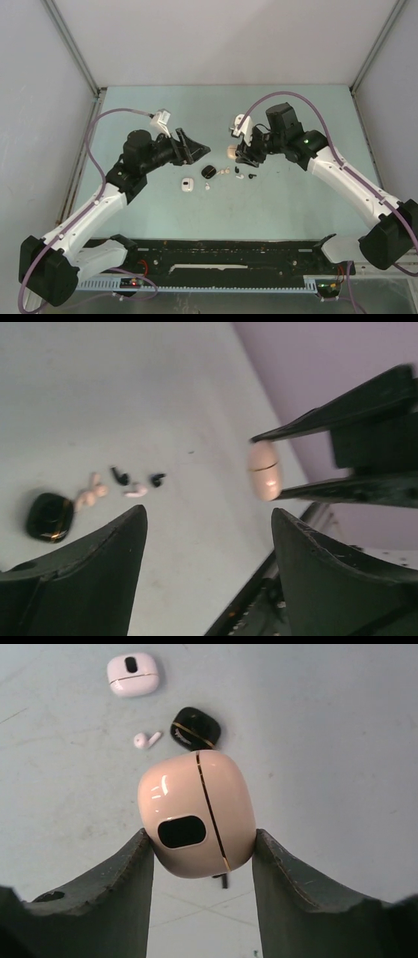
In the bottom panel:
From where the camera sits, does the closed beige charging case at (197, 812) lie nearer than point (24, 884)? Yes.
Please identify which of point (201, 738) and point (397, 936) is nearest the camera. Point (397, 936).
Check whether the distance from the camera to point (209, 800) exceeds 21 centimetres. No.
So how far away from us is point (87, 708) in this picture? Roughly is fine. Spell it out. Thirty-five centimetres.
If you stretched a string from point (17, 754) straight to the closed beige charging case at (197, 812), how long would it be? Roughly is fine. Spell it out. Thirty centimetres.
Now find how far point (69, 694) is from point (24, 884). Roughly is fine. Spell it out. Twenty-one centimetres.
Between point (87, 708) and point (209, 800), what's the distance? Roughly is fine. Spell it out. Twenty-eight centimetres.
